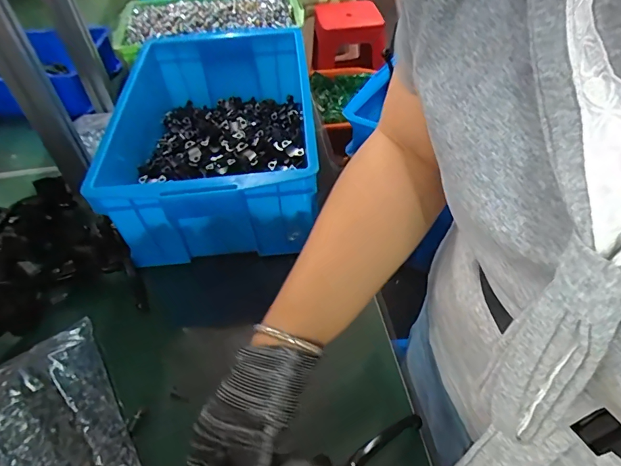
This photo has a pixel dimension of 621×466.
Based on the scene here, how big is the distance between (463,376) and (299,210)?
33.0cm

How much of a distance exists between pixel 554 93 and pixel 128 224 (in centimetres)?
53.8

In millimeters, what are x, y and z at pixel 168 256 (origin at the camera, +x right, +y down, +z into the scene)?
(-210, 35, 613)

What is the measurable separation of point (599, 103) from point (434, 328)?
0.267 m

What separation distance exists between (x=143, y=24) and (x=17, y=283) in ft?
2.097

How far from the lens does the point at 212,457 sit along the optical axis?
30.5 cm

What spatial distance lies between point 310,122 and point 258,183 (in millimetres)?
140

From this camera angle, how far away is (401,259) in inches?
14.64

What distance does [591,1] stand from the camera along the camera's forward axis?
0.411 feet

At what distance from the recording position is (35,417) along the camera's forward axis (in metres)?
0.446

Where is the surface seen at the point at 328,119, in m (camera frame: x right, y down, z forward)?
(0.072, -0.454, 1.656)

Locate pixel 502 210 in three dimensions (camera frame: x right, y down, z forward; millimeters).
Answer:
(81, -9, 174)

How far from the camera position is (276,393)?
0.303m

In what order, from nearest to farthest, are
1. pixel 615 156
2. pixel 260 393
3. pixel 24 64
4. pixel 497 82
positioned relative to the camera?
1. pixel 615 156
2. pixel 497 82
3. pixel 260 393
4. pixel 24 64

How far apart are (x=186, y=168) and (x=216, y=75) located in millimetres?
283

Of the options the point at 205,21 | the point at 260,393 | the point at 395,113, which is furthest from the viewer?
the point at 205,21

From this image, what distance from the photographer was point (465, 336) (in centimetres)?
29.5

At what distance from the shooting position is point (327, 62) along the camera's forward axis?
192.6 centimetres

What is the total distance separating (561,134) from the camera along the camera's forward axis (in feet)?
0.451

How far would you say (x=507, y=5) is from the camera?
0.162 meters

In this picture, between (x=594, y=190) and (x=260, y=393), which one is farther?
(x=260, y=393)

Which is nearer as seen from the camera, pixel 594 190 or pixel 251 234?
pixel 594 190

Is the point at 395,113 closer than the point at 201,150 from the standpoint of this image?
Yes
